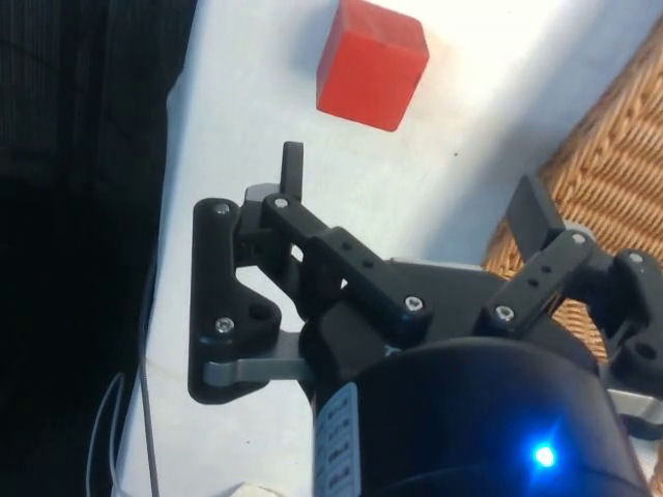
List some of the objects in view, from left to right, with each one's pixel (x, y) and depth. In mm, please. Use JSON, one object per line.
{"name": "red cube", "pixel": [373, 61], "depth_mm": 336}
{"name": "brown wicker basket", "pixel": [606, 177], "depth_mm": 433}

